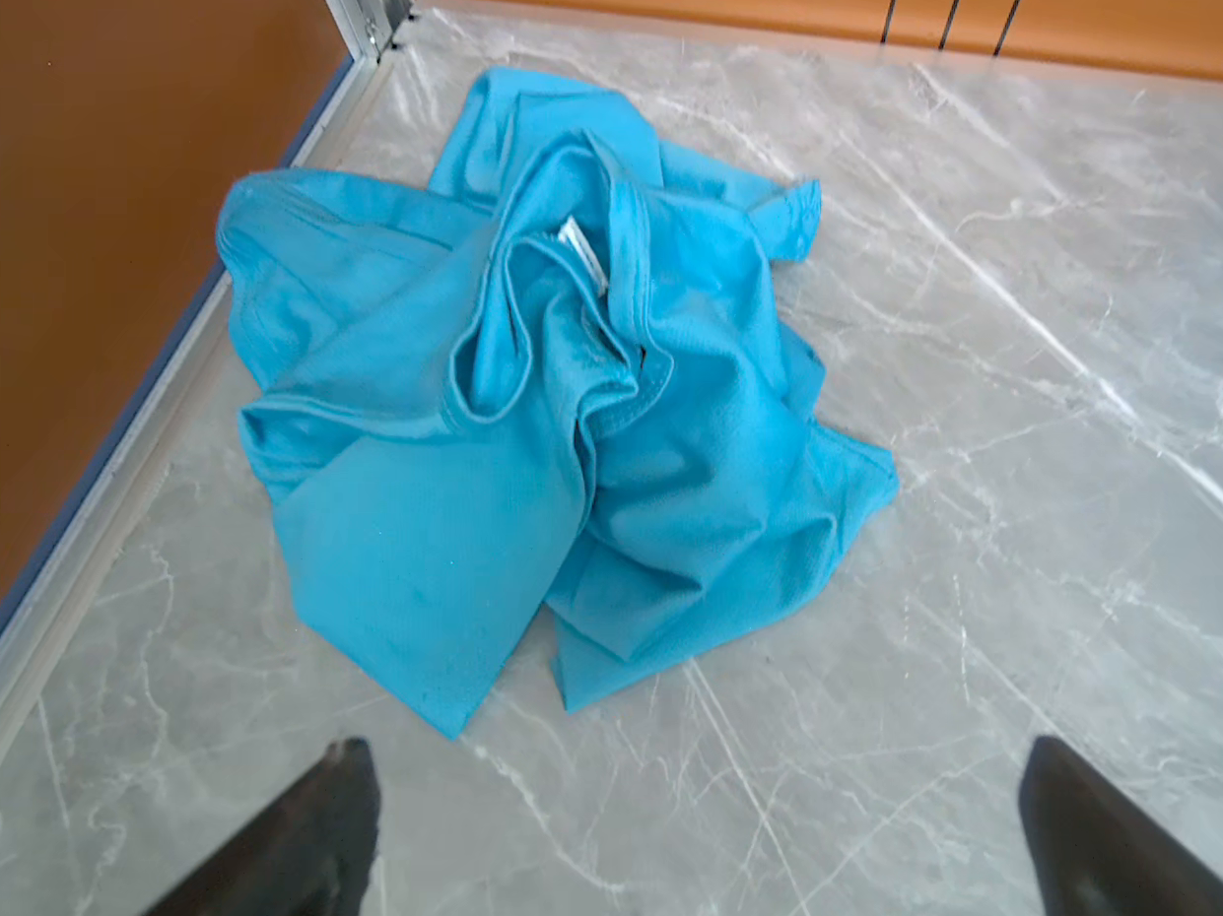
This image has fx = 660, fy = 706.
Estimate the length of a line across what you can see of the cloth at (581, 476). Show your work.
Actual span ≈ 24.7 cm
Opposite edges: (464, 107), (645, 676)
Apparent span = sqrt((645 - 464)^2 + (676 - 107)^2) = 597 px
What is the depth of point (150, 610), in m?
0.239
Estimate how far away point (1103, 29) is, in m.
0.411
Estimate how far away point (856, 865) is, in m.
0.205
